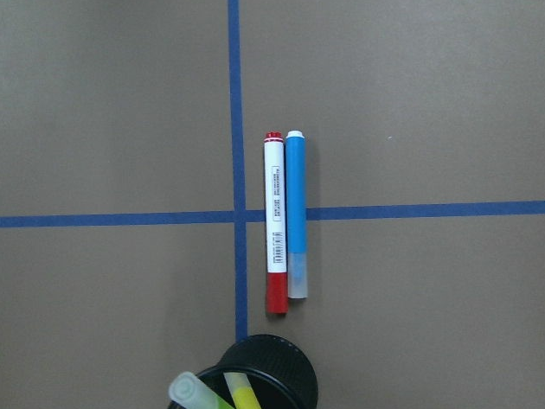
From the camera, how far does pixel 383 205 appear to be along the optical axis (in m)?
0.32

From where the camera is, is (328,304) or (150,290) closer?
(328,304)

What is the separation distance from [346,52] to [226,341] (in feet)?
0.86

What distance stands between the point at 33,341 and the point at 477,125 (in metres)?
0.42

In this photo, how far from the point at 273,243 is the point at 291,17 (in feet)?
0.64

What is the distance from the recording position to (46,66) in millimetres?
379

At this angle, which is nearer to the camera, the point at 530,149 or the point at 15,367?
the point at 530,149

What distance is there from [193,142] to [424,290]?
0.23 metres

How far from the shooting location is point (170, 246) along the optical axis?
1.121 feet

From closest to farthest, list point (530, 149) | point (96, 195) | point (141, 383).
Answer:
point (530, 149)
point (141, 383)
point (96, 195)

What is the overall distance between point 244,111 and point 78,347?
0.25 metres

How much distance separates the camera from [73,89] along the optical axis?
371mm

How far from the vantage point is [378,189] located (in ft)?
1.05

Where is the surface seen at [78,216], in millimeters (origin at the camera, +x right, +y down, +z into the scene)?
(-173, 11, 357)

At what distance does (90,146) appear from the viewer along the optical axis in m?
0.36

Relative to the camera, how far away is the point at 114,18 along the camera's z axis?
14.67 inches

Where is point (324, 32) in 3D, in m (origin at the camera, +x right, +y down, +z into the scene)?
(0.045, -0.147, 0.340)

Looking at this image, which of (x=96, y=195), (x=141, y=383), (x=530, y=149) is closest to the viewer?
(x=530, y=149)

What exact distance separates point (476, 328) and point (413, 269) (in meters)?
0.06

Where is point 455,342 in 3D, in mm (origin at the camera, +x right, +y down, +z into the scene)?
(138, 105, 301)

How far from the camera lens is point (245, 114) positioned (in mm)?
344

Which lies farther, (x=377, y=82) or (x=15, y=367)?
(x=15, y=367)

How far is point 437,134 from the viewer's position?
31.7 centimetres
